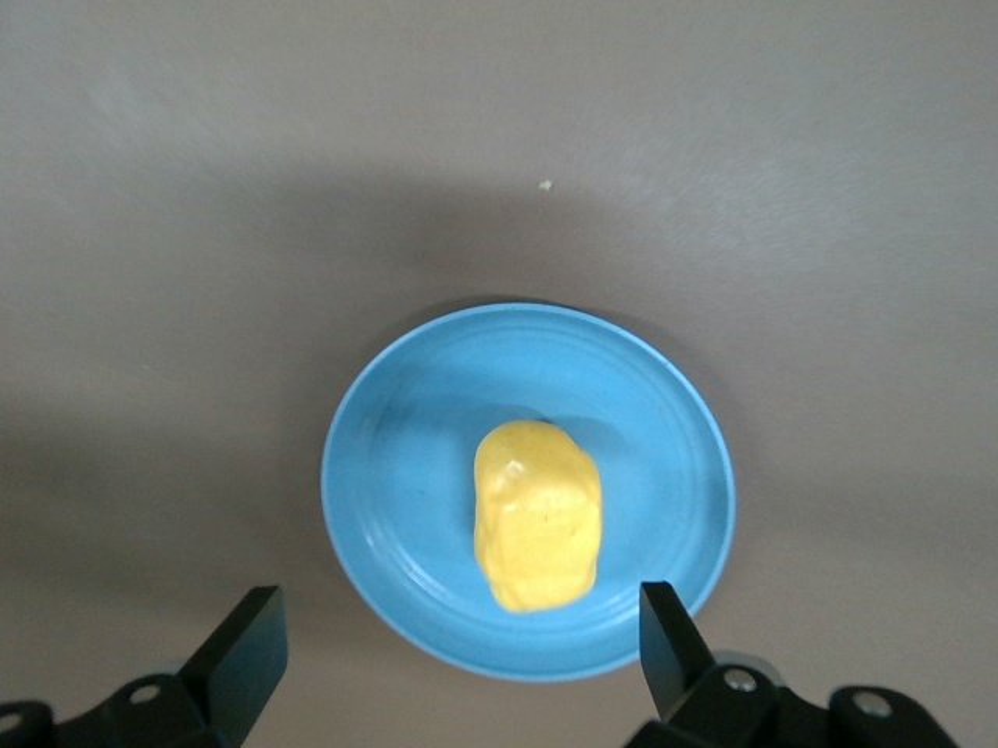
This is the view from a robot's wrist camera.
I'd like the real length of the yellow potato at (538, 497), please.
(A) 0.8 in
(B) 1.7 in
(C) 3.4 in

C

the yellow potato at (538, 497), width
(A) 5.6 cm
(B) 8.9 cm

A

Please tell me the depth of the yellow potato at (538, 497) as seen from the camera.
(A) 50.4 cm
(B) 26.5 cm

B

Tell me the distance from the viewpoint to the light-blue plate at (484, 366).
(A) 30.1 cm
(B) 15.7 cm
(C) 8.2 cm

A

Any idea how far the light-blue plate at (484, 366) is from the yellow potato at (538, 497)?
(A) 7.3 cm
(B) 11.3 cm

A

